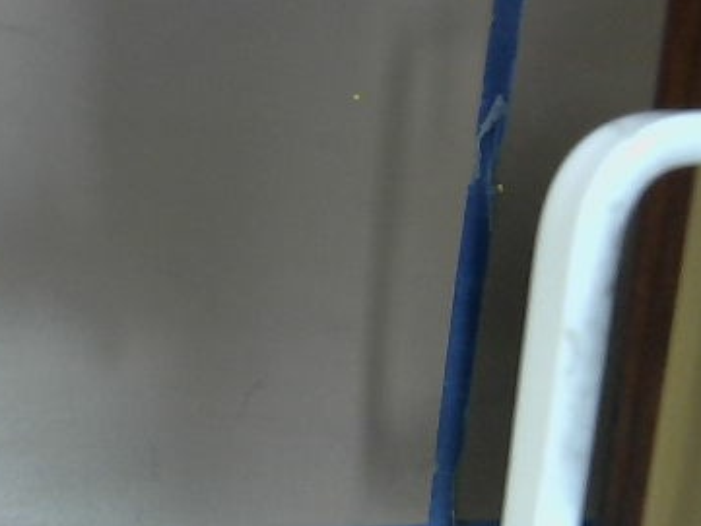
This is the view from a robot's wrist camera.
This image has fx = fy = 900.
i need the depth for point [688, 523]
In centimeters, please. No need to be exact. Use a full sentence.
Point [688, 523] is at a depth of 17 cm.

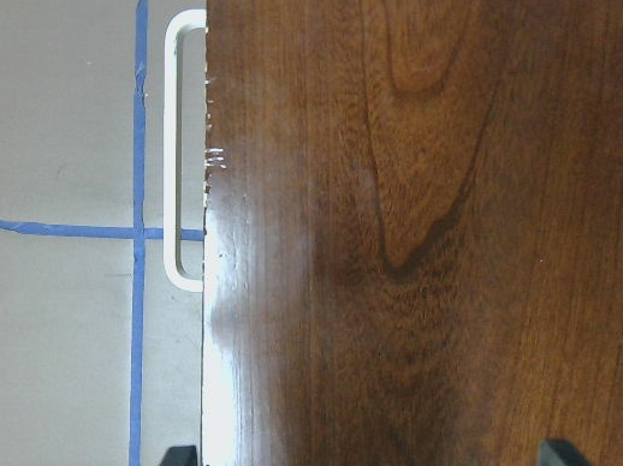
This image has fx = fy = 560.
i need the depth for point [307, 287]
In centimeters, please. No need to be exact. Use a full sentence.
Point [307, 287] is at a depth of 29 cm.

